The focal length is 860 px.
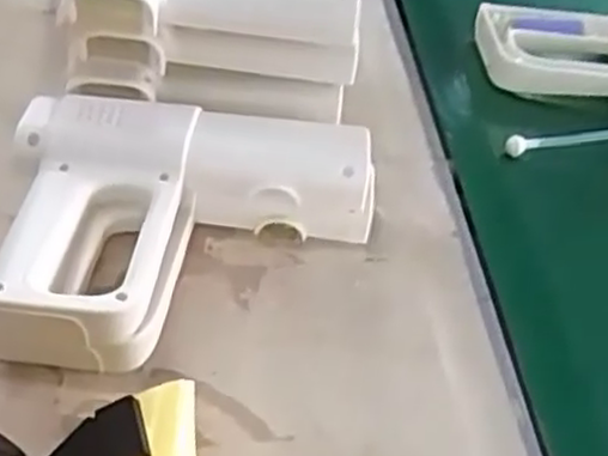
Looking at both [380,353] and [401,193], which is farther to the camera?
[401,193]

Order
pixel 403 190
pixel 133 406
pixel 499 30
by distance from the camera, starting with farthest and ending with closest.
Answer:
pixel 499 30 → pixel 403 190 → pixel 133 406

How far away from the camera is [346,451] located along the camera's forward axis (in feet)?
1.429

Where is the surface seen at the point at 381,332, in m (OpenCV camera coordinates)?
(0.043, 0.060, 0.495)

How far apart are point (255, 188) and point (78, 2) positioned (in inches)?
5.93

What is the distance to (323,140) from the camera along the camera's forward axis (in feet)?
1.693

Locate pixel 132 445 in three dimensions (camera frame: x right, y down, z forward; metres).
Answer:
(-0.077, 0.098, 0.376)

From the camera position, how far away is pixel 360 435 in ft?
1.454

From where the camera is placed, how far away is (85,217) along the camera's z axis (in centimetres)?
49.2

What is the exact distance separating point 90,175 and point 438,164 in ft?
0.785

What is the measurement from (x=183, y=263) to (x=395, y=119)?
0.643ft

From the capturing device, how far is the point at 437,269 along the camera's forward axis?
20.62 inches

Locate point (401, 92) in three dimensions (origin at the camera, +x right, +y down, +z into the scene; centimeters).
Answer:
(6.8, -9.6, 63.8)

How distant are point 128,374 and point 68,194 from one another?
113mm

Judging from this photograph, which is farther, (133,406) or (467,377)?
(467,377)

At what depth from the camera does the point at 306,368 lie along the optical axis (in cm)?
47.6

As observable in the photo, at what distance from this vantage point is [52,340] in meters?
0.427

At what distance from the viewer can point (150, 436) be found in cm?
38.4

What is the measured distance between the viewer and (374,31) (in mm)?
660

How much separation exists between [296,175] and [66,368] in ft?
0.566

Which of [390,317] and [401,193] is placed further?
[401,193]

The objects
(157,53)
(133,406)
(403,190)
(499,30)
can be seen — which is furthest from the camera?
(499,30)

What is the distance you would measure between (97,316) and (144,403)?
5.3cm
